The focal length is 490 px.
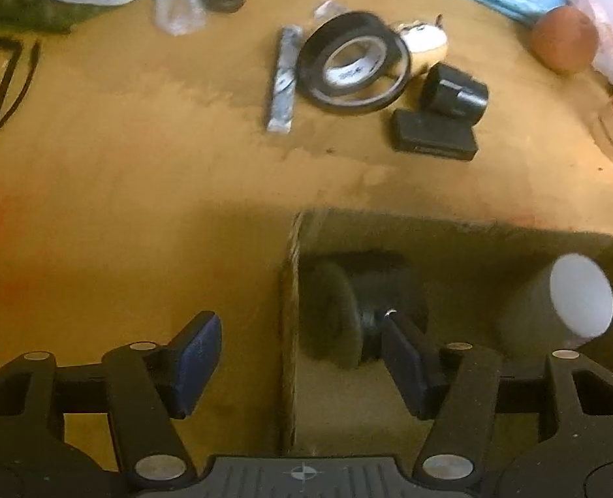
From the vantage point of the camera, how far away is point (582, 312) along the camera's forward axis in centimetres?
24.7

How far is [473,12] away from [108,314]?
492mm

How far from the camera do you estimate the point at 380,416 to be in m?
0.26

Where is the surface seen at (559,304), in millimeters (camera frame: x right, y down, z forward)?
(142, 33, 246)

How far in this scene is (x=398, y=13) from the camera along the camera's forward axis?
45.1 centimetres

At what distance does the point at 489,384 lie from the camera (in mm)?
86

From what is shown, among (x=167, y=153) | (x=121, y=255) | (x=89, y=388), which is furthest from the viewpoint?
(x=167, y=153)

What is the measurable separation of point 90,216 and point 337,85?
20.6 cm

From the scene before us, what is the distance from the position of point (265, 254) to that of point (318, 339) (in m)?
0.06

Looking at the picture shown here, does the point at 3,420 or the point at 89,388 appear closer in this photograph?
the point at 3,420

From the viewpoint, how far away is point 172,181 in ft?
1.01

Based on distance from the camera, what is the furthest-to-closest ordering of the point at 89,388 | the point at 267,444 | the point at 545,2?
the point at 545,2, the point at 267,444, the point at 89,388

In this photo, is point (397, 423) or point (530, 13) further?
point (530, 13)

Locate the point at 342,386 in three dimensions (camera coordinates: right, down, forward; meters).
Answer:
(0.020, 0.078, 0.267)

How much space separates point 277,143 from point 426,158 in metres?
0.12

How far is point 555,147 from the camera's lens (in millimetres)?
409

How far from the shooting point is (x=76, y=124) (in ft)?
1.02

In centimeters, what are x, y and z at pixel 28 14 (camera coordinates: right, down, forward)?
(-23.4, -19.3, 32.3)

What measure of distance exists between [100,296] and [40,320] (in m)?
0.04

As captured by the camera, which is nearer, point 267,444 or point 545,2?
point 267,444

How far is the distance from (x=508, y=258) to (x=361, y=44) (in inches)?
7.77

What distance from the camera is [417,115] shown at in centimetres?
36.1

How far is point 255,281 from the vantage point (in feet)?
0.95
